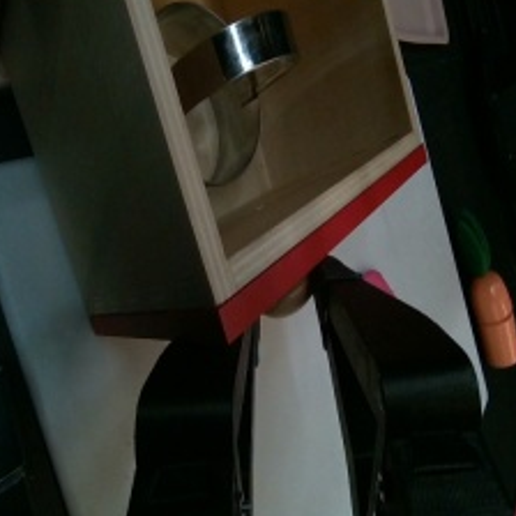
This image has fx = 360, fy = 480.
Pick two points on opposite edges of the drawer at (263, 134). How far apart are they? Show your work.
Physical size ≈ 13.7 cm
Edges: (31, 134), (415, 134)
Size in pixels = 415 − 31 = 384 px
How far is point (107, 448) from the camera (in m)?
0.136
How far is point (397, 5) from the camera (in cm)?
35.8
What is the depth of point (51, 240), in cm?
13.5
